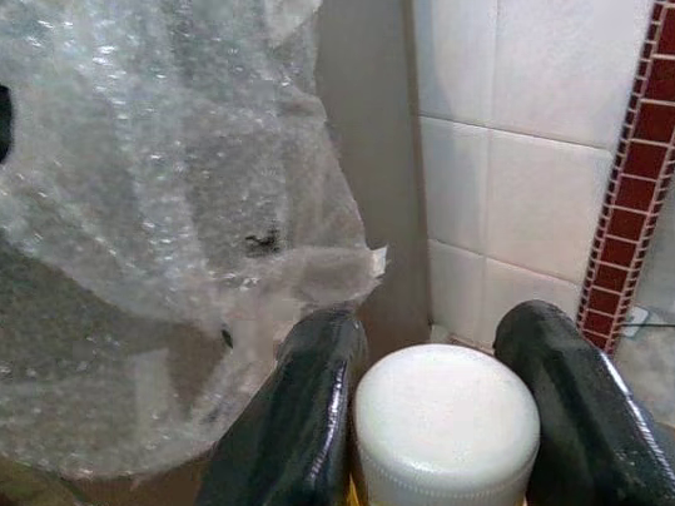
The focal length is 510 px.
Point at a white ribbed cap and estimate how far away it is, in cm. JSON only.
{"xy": [447, 431], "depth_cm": 6.9}
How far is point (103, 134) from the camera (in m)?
0.258
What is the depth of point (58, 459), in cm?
33.0
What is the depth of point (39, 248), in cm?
25.9
